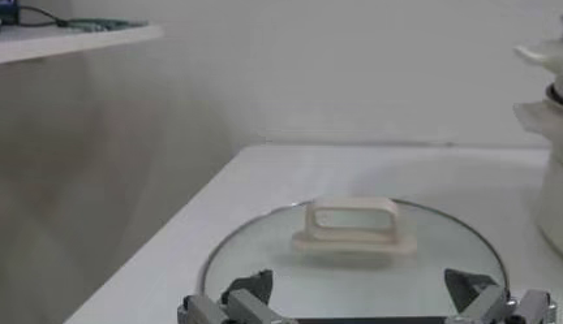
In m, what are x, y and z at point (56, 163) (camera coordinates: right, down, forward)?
(-0.447, 0.004, 0.922)

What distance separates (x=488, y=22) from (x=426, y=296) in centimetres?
47.2

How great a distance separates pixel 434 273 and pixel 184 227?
290 millimetres

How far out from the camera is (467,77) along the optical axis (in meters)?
0.668

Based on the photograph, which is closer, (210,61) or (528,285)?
(528,285)

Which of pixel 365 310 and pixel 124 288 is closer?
pixel 365 310

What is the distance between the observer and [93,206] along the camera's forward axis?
3.081 ft

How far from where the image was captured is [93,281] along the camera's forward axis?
102.1 centimetres

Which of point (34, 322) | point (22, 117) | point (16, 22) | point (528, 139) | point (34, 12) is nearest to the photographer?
point (528, 139)

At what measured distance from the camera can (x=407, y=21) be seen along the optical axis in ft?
2.180

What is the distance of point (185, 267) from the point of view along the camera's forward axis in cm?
43.5

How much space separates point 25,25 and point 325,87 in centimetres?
48.2

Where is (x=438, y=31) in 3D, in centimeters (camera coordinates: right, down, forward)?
(24.7, -20.4, 65.7)

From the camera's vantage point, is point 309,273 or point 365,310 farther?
point 309,273

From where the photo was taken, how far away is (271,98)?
769mm

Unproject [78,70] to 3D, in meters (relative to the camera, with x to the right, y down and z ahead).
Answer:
(-0.366, -0.165, 0.842)

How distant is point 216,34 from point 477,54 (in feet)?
1.414

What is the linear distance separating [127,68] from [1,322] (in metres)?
0.780

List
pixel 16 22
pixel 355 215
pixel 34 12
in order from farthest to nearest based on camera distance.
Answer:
1. pixel 34 12
2. pixel 16 22
3. pixel 355 215

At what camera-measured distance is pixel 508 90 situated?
656 mm

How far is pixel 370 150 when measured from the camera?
2.360ft

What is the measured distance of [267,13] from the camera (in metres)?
0.721

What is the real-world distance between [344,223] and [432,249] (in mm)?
100
